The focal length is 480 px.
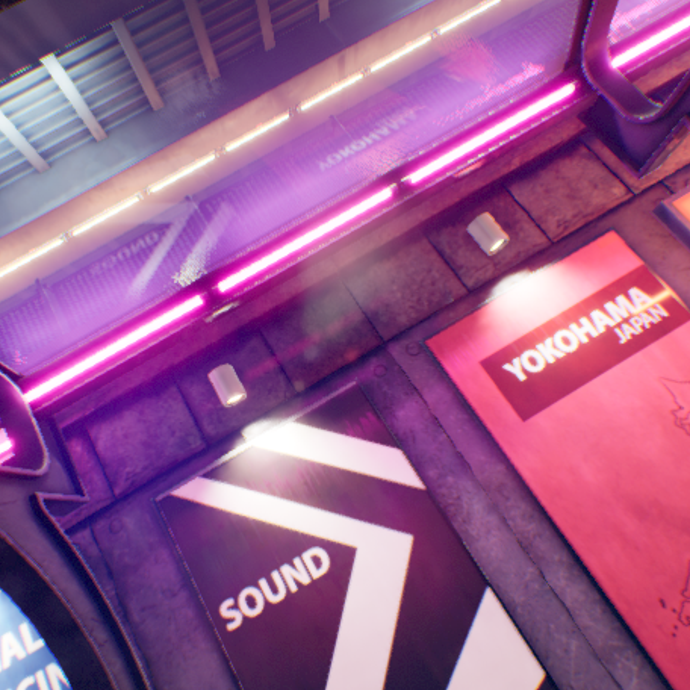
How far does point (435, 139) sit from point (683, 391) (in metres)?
4.29

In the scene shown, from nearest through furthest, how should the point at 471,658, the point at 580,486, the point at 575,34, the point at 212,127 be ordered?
the point at 471,658, the point at 580,486, the point at 575,34, the point at 212,127

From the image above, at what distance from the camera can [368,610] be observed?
477 centimetres

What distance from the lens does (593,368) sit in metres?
5.58

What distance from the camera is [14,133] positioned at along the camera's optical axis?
37.7 feet

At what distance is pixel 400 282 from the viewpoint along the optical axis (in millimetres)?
6109

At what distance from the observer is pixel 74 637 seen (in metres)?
3.46

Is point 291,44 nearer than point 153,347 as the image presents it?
No

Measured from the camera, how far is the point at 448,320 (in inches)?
235

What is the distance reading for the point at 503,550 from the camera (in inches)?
200

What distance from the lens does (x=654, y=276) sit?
5.98 meters

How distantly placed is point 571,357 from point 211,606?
473 cm

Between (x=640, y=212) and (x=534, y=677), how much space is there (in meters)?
5.40

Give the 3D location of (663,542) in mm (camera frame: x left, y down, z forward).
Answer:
(-3114, 1966, 4959)

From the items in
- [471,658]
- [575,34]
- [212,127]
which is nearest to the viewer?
[471,658]

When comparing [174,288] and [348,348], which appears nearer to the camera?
[348,348]

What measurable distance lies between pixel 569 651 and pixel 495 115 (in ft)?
18.4

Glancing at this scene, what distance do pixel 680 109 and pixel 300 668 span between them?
258 inches

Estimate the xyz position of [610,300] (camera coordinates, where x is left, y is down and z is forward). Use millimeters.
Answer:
(-2994, -483, 5848)

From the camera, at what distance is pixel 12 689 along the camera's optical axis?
4.54m

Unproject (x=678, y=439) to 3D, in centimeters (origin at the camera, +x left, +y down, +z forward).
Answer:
(-343, 100, 530)

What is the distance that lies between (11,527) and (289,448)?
2716 millimetres
